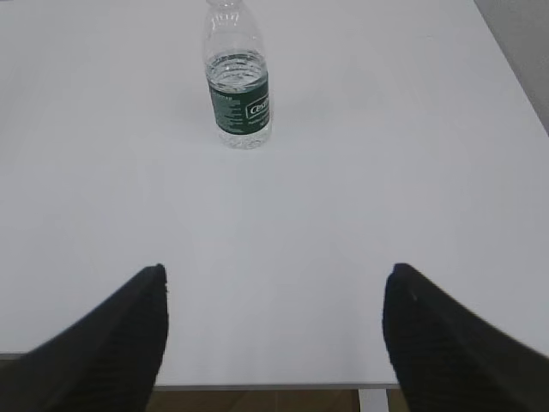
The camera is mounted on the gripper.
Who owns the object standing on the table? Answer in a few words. Can't tell from the photo
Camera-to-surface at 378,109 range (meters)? approx. 0.486 metres
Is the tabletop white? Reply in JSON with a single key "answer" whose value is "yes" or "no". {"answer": "yes"}
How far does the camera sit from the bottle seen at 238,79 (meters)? approx. 0.388 metres
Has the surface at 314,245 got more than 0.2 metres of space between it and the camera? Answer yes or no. yes
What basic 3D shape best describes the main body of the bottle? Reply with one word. Cylinder
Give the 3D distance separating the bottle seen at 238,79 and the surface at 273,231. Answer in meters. approx. 0.144 metres
